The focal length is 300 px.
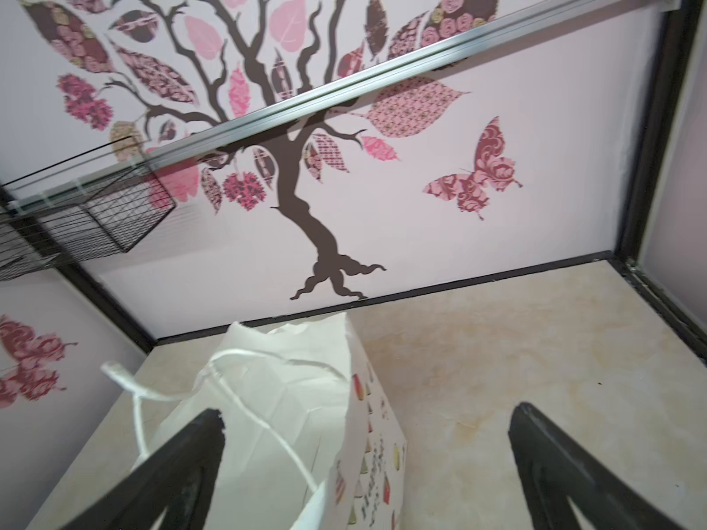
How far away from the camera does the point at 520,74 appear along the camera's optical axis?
1.491 ft

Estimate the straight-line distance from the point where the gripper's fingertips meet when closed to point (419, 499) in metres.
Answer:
0.392

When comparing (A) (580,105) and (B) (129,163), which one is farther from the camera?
(B) (129,163)

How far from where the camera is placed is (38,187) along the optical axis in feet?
2.049

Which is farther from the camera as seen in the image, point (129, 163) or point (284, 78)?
point (129, 163)

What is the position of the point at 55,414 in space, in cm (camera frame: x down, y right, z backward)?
(30.5, -64.4, -68.9)

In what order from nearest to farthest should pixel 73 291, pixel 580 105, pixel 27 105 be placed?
pixel 580 105 < pixel 27 105 < pixel 73 291

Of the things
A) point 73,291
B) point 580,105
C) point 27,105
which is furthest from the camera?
point 73,291

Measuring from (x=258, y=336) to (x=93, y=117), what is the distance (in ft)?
1.745

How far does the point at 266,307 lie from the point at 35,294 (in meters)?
0.484

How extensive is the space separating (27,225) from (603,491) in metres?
0.979

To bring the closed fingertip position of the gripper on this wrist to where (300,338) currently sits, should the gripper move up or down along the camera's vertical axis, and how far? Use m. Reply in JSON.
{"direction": "down", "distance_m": 0.024}

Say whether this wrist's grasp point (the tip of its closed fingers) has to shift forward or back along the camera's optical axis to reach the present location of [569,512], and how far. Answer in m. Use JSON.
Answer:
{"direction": "back", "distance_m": 0.019}

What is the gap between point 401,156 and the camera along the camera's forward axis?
55.2 centimetres

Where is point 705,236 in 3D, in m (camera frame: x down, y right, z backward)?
(-0.040, 0.532, -0.424)

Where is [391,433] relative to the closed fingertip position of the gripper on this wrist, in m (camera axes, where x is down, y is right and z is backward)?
(0.138, 0.043, -0.260)

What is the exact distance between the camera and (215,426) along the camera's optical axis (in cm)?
9.5

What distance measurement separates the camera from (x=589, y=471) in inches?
2.52

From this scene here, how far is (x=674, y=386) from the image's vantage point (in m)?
0.384

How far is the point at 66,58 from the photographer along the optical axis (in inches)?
19.37

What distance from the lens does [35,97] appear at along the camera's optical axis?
0.531 metres

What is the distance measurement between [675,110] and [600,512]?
62.8 cm

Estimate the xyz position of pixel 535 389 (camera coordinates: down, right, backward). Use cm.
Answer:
(17.4, 27.3, -44.1)

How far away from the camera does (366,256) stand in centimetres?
68.6

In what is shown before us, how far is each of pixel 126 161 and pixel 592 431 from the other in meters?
0.844

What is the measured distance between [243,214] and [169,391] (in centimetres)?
41.4

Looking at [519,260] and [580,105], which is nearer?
[580,105]
